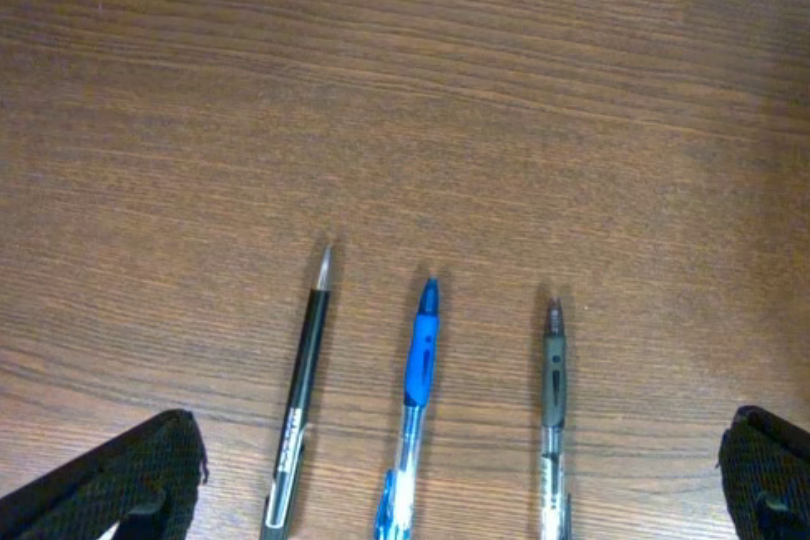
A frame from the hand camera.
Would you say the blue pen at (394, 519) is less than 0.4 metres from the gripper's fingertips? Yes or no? yes
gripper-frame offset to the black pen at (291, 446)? left by 0.080 metres, down by 0.114 metres, forward by 0.106 metres
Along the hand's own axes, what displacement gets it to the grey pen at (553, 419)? right by 0.037 metres, down by 0.104 metres, forward by 0.113 metres
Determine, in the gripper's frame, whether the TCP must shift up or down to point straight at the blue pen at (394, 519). down
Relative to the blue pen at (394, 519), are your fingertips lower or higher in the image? higher
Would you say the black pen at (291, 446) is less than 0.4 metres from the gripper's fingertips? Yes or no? yes
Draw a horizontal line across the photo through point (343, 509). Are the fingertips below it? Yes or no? no
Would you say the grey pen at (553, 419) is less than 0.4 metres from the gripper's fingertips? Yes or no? yes
